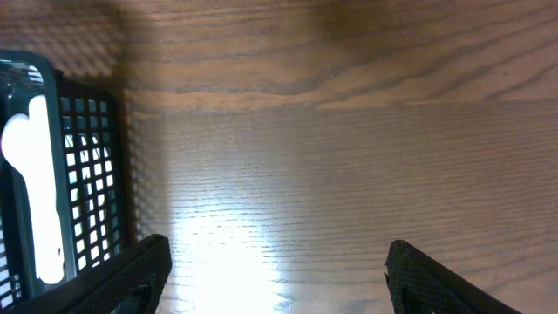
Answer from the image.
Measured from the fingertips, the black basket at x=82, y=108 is 7in away.
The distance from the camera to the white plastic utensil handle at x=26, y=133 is 10in.
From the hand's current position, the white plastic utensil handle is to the left.
